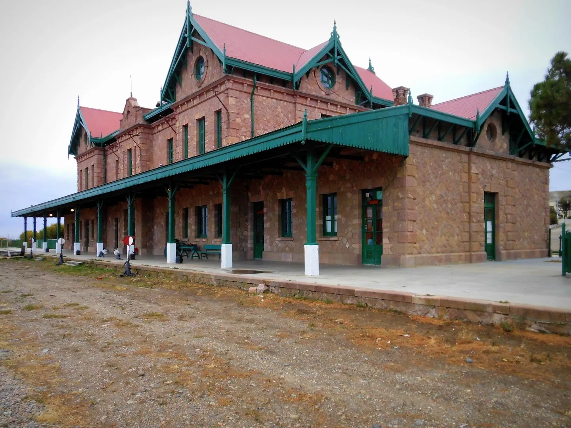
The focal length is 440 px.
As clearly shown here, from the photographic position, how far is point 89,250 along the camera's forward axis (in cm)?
3347

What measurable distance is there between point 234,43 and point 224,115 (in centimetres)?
366

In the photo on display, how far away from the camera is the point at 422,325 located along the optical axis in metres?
6.47

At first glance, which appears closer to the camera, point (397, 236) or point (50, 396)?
point (50, 396)

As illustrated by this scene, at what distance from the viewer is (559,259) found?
17.2 metres

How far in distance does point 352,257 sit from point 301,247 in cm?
249

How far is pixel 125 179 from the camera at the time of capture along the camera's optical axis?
2038cm

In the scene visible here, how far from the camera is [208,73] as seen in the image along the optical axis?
63.1 ft

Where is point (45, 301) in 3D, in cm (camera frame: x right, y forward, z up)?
(-531, 975, -194)

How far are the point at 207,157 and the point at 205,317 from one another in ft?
25.1

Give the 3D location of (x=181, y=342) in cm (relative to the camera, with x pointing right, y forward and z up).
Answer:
(-135, 570, -167)

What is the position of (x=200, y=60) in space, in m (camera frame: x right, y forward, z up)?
(-3.88, 20.19, 7.03)

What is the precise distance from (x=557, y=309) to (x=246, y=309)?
502 centimetres

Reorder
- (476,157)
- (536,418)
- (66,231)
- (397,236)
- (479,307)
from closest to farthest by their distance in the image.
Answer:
1. (536,418)
2. (479,307)
3. (397,236)
4. (476,157)
5. (66,231)

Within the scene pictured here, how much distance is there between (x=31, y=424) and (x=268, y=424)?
1.81 m

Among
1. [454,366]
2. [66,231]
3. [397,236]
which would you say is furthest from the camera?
[66,231]

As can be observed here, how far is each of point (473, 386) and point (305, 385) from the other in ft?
5.04

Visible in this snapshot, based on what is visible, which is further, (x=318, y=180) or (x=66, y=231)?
(x=66, y=231)

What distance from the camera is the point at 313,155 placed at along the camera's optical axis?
1138 cm

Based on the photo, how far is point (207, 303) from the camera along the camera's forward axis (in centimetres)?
920

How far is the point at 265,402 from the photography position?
3.69 m

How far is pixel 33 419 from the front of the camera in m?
3.44

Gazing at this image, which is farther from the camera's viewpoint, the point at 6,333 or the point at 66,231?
the point at 66,231
